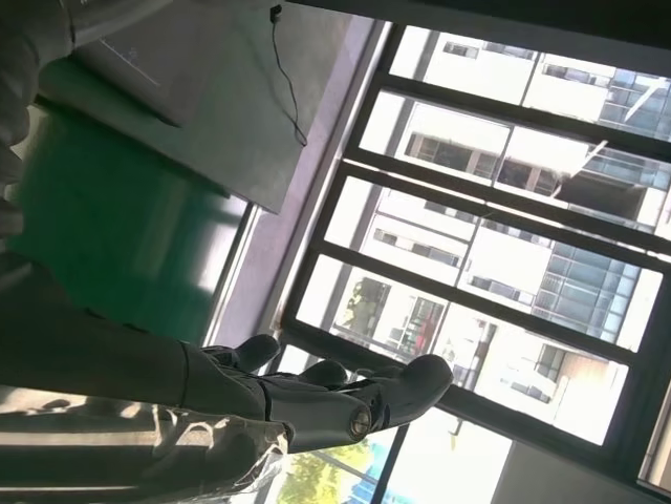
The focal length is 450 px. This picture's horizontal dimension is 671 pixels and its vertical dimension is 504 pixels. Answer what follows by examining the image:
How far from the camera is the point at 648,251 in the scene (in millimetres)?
2362

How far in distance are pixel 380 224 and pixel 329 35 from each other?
2107 millimetres

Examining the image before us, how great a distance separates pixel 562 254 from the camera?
250.7 cm

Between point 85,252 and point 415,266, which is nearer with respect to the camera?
point 85,252

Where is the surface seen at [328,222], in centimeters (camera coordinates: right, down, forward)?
(-4.5, -18.7, 284.8)

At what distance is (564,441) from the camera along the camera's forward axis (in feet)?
7.446

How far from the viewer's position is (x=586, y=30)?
1.106ft

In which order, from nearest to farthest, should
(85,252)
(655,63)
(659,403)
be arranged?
(655,63), (85,252), (659,403)

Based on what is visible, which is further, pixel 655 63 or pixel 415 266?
pixel 415 266

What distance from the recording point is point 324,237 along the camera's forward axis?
2.862 m

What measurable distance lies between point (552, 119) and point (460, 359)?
1507 millimetres

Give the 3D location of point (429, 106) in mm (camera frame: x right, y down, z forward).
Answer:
(601, -933, 2914)

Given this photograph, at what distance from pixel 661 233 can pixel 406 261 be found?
52.95 inches

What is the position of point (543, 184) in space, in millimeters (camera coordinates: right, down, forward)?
(1204, -392, 2622)

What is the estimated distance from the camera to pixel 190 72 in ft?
1.441

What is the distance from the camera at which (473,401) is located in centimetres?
246.4

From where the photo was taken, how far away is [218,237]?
0.755m

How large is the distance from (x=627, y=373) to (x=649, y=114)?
4.655 feet

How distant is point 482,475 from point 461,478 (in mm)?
111

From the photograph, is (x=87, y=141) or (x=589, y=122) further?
(x=589, y=122)

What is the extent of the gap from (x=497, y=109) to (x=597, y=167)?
66.3cm

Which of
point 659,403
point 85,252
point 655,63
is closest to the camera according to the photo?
point 655,63

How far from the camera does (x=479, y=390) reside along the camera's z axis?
8.148 feet
